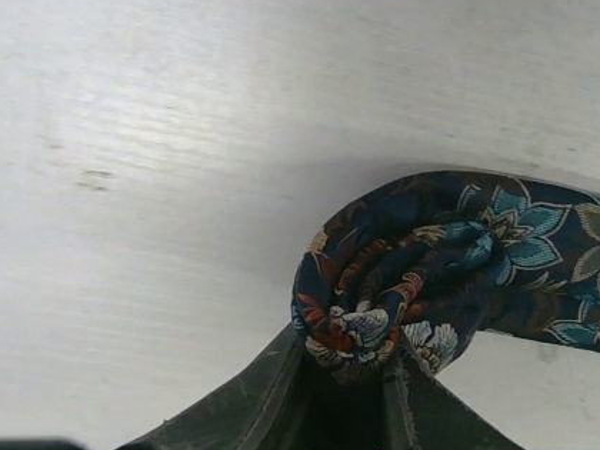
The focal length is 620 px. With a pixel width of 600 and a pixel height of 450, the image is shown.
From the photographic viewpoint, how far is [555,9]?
0.495ft

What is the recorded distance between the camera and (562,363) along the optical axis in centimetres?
19.1

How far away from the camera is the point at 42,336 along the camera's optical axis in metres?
0.198

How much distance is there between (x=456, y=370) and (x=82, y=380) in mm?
121

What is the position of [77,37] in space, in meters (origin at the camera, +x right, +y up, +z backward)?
(-0.054, 0.046, -0.162)

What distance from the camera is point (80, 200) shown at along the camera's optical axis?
7.07 inches

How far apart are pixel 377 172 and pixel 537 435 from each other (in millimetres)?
111

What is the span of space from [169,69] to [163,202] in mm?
36

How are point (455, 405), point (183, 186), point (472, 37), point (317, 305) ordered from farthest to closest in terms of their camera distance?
point (183, 186), point (472, 37), point (317, 305), point (455, 405)

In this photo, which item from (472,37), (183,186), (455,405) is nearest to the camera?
(455,405)

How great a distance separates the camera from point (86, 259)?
0.186m

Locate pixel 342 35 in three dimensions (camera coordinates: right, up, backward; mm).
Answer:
(11, 47, -157)

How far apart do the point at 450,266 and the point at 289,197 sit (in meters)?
0.050

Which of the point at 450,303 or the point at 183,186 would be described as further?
the point at 183,186

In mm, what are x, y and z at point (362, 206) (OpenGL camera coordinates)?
(16, 4, -154)

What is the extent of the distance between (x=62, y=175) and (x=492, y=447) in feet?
0.465

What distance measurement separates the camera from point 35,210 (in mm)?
181

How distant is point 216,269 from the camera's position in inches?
7.29

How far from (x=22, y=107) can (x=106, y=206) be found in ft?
0.106

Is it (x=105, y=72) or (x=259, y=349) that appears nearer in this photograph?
(x=105, y=72)

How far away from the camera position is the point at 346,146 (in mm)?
168

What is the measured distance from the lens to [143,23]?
160 mm

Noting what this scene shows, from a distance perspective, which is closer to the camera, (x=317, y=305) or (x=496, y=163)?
(x=317, y=305)
